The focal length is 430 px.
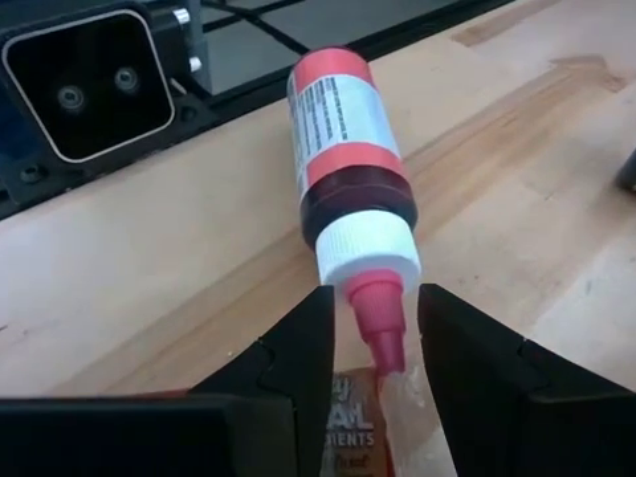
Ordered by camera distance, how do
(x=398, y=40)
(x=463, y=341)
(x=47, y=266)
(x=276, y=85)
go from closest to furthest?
(x=463, y=341)
(x=47, y=266)
(x=276, y=85)
(x=398, y=40)

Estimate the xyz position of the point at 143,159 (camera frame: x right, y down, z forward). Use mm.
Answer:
(-66, -30, 168)

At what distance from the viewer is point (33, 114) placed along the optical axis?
0.443 ft

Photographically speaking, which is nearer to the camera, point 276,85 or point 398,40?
point 276,85

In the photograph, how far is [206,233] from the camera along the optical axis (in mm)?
146

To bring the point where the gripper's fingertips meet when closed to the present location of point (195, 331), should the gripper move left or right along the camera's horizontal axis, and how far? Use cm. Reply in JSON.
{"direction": "left", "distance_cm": 5.2}

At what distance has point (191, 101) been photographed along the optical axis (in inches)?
7.31

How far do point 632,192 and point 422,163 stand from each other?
0.084 metres

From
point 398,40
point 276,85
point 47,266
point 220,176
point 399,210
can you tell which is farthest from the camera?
point 398,40

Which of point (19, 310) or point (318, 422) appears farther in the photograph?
point (19, 310)

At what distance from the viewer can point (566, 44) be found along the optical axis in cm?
23.7

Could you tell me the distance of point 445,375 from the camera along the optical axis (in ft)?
0.275

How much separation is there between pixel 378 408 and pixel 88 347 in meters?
0.080

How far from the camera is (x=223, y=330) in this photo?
0.124 metres

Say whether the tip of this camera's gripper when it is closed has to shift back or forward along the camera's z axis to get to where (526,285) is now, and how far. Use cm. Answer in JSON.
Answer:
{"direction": "forward", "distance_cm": 2.6}

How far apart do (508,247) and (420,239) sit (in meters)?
0.030

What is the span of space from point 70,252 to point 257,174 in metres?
0.067

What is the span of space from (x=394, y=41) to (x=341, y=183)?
0.155 meters

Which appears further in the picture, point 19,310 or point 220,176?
point 220,176

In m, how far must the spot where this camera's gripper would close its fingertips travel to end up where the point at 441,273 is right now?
0.037

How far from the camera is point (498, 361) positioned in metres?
0.065

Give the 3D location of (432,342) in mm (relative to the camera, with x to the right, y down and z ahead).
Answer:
(25, 22, 91)

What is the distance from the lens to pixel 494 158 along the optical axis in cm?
17.3

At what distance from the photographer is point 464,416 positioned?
0.249 feet

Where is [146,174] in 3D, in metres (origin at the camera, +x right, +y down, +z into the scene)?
(-0.063, -0.024, 0.164)

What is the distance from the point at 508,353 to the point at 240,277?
0.087 m

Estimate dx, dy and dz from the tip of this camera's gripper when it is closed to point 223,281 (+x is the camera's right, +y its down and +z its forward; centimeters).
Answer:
(-4.6, -0.5, 2.6)
